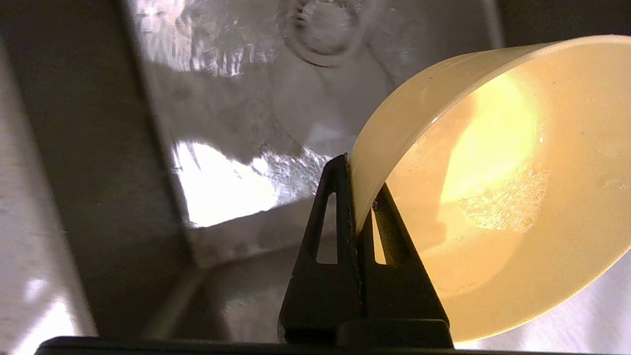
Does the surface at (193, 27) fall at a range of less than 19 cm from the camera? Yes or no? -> no
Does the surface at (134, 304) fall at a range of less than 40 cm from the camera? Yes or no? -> yes
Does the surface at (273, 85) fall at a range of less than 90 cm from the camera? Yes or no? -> yes
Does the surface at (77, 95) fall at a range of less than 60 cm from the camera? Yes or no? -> yes
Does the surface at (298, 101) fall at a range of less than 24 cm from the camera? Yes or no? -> no
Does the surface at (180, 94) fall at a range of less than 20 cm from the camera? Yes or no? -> no
